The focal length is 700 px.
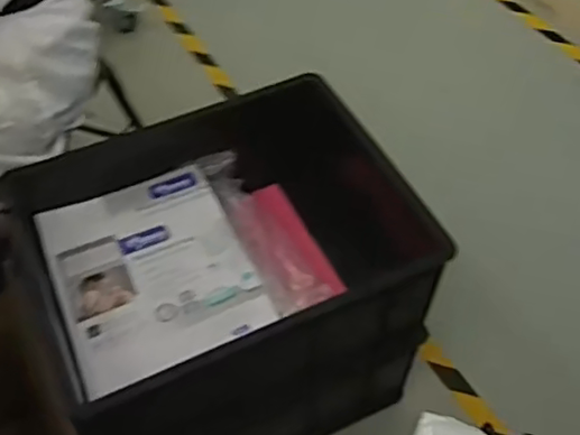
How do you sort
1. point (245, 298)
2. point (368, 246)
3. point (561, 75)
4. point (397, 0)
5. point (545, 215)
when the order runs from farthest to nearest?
point (397, 0) → point (545, 215) → point (561, 75) → point (368, 246) → point (245, 298)

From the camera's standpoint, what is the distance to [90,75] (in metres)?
1.076

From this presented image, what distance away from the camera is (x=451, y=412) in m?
1.305

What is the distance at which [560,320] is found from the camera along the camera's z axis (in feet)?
6.940

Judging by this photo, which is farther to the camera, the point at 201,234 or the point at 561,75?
the point at 561,75

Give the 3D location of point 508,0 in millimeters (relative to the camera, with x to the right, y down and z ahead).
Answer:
(630, -626, 2036)

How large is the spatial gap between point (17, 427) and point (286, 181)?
0.636m

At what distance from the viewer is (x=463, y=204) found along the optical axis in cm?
235.7

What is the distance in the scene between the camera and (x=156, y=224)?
1.056 m

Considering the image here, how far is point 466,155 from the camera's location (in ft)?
7.308

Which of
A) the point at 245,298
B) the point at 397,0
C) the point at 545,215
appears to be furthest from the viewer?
the point at 397,0

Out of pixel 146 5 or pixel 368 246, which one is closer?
pixel 368 246

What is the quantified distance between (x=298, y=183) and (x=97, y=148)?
0.406 m

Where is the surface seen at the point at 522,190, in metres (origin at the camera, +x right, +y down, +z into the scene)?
(0.705, -0.083, 2.148)

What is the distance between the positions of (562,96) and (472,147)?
39.3cm

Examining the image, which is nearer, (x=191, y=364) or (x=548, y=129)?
(x=191, y=364)

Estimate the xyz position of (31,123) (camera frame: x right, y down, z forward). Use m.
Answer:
(-0.370, -0.134, 0.990)

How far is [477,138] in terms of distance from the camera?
2.174 metres

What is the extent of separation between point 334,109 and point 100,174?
0.392 meters

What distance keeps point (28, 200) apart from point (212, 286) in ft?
1.030

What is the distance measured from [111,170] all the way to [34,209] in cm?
13.4

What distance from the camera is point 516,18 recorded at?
2030 millimetres

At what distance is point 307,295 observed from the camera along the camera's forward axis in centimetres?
102.3
